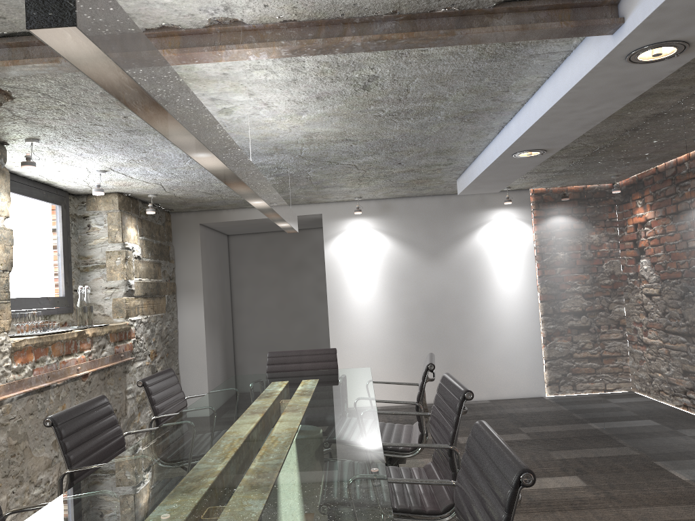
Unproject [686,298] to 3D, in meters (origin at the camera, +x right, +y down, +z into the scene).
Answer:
(1.92, 0.21, 3.40)

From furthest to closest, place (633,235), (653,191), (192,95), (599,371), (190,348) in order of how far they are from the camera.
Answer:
1. (190,348)
2. (599,371)
3. (633,235)
4. (653,191)
5. (192,95)

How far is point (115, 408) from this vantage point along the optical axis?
4539 millimetres

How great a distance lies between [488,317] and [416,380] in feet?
3.23

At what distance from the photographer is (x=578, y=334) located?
16.8ft

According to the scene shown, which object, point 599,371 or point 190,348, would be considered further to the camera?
point 190,348

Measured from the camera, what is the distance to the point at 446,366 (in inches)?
244

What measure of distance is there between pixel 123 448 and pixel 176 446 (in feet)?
2.08

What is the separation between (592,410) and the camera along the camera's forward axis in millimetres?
4930

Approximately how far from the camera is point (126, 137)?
3.35 metres

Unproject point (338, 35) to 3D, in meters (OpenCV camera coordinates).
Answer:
(-0.03, -0.77, 2.07)

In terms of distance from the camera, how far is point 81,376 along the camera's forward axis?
404cm

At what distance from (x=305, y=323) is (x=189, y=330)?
175 centimetres

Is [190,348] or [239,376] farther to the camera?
[190,348]

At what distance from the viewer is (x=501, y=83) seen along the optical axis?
283cm

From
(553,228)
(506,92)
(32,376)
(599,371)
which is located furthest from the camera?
(553,228)

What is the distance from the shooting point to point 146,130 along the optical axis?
324cm

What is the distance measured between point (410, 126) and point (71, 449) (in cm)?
239

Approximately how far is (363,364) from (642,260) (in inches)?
122

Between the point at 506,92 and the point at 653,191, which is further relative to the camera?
the point at 653,191

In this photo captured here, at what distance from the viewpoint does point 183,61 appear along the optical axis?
2106mm

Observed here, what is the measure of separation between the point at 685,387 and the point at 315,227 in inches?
193

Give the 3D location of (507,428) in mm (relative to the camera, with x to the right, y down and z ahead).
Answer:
(1318, 1386, 4964)
